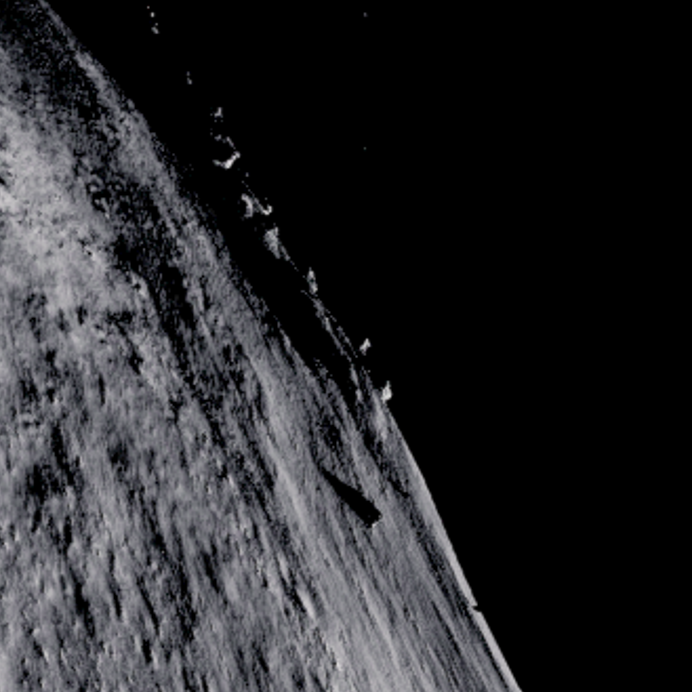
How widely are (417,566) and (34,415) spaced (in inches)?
1801

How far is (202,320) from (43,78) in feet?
47.7

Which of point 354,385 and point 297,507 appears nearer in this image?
point 297,507

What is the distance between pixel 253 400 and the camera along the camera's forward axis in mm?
33621

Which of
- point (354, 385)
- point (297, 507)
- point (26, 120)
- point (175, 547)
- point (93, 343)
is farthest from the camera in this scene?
point (354, 385)

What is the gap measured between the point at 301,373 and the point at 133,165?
2133cm

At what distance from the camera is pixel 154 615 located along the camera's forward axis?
11.0m

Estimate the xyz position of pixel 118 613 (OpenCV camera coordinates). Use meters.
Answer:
(-3.33, 3.76, 9.87)

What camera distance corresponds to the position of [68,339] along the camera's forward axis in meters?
15.0

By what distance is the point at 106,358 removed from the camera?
55.5 feet

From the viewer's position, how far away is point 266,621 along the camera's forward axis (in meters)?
16.6

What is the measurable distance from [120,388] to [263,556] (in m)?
6.63

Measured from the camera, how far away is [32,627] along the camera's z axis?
7630 millimetres

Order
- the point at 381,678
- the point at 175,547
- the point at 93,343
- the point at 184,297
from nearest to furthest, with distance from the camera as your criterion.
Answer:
1. the point at 175,547
2. the point at 93,343
3. the point at 381,678
4. the point at 184,297

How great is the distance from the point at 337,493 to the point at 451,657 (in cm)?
1375

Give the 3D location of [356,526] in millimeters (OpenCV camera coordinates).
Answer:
(169, 9856, 40223)

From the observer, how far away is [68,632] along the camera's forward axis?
327 inches

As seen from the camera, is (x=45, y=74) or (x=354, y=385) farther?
(x=354, y=385)

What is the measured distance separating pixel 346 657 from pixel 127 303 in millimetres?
13148

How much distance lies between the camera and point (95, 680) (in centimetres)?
830

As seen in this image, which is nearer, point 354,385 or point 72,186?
point 72,186

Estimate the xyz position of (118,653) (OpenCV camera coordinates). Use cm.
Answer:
(-310, 401, 922)

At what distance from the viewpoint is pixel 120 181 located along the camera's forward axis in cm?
3265
